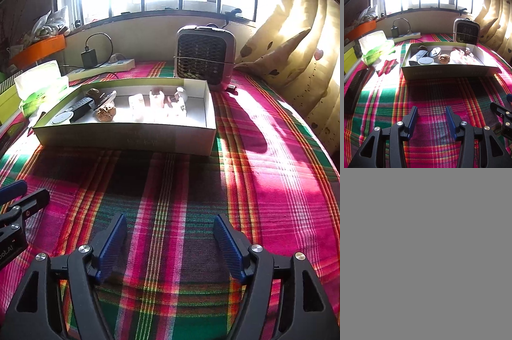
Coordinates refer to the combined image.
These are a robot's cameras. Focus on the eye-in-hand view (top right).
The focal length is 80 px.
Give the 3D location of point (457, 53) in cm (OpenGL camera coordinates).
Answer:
(8.2, 8.7, -20.6)

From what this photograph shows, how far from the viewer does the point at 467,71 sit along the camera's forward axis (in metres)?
0.159

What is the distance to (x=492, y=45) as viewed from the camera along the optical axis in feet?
1.660

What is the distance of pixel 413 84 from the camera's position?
0.541 ft

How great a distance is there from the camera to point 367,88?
0.548 feet

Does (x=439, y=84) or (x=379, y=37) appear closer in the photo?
(x=439, y=84)

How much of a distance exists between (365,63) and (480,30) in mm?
708

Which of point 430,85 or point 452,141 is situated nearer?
point 452,141

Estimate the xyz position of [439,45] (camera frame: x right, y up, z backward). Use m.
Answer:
(0.039, 0.133, -0.254)

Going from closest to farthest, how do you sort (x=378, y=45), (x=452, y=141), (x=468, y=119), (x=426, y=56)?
(x=452, y=141), (x=468, y=119), (x=426, y=56), (x=378, y=45)

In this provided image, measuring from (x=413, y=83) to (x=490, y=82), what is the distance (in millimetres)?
192

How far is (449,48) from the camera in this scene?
26.2cm

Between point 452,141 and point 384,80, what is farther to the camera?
point 384,80

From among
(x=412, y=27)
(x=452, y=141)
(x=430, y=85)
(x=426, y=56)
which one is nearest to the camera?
(x=452, y=141)

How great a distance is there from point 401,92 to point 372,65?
177 millimetres

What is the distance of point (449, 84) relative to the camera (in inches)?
6.35

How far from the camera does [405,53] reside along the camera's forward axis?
269mm

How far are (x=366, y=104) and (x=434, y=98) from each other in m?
0.150

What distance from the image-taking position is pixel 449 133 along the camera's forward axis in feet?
0.322

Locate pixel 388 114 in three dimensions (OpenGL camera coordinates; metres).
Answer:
(-0.070, -0.053, -0.121)

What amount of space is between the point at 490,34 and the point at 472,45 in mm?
459

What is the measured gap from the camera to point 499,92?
0.456ft

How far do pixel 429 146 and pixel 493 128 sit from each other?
0.369 feet
